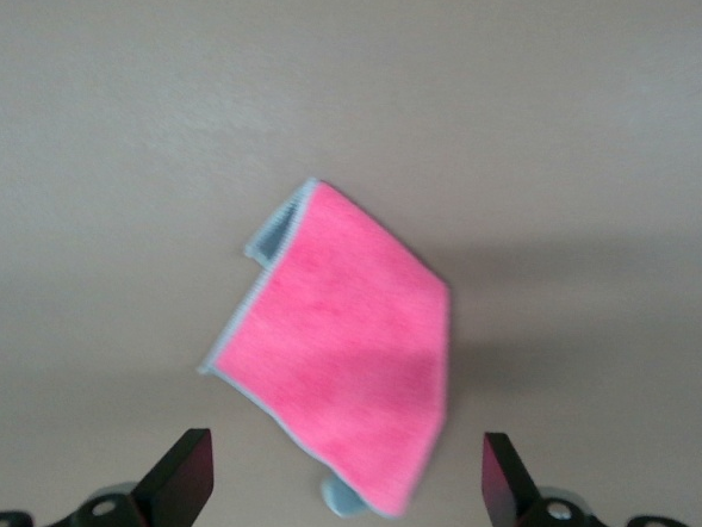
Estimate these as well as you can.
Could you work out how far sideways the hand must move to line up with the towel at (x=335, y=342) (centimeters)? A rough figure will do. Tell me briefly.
Estimate: 2 cm left.
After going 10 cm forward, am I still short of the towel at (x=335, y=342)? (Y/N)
Y.
